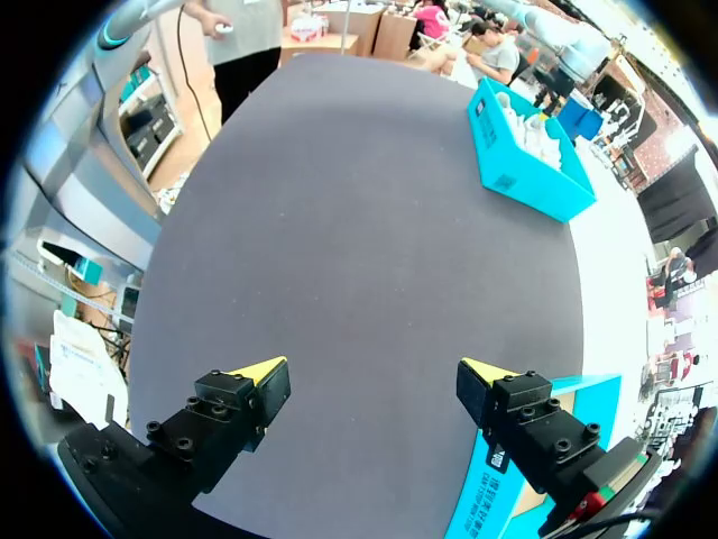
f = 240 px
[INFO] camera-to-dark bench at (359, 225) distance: 0.384 meters
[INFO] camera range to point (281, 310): 0.323 meters
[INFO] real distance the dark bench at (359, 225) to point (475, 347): 0.279 meters
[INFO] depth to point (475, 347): 0.354 meters
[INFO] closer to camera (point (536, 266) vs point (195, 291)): Point (195, 291)
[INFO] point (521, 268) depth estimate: 0.417 meters
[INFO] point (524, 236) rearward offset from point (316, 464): 0.184 meters
